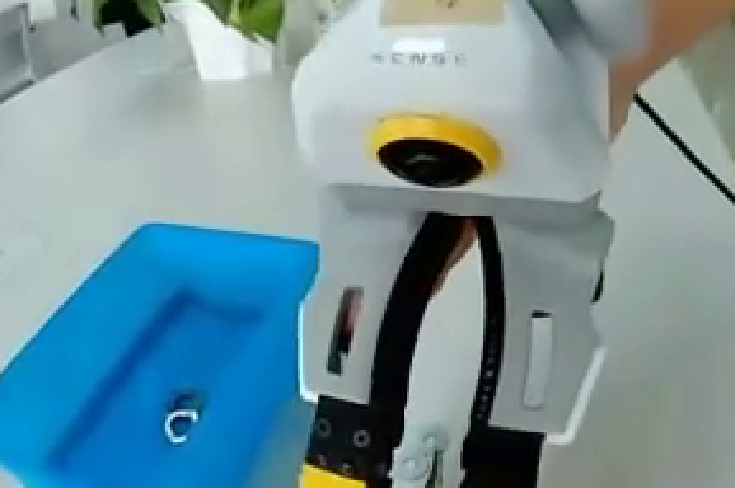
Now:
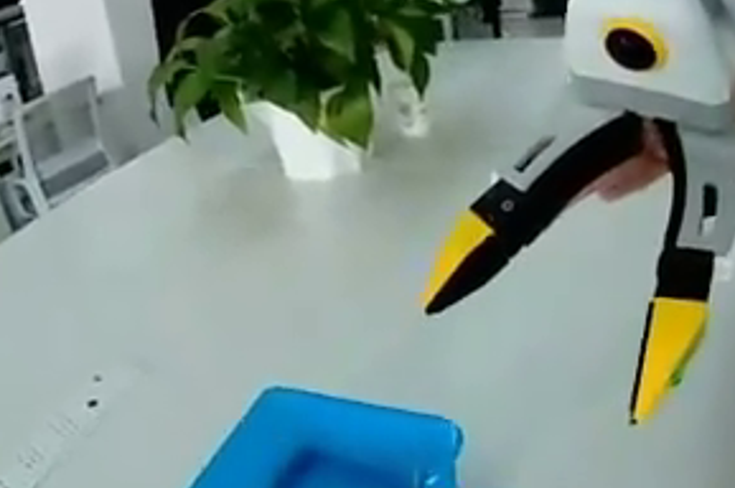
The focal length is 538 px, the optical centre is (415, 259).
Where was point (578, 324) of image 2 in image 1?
hidden
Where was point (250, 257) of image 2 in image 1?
[155, 143]
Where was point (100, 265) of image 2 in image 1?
[14, 160]
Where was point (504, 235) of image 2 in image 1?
moved
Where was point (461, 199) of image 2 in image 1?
hidden
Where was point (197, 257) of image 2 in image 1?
[105, 146]
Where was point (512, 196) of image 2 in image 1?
moved
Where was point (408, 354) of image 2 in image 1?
[293, 215]
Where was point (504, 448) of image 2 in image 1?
hidden
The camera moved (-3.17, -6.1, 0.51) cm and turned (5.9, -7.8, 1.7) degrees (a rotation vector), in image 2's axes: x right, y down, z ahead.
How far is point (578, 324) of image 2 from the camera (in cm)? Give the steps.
In image 1: hidden, so can't triangulate
Depth by eye ≈ 39.4 cm
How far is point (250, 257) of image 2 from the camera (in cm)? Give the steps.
In image 1: (155, 143)
Lens distortion: too large to triangulate
Depth by eye ≈ 56.0 cm
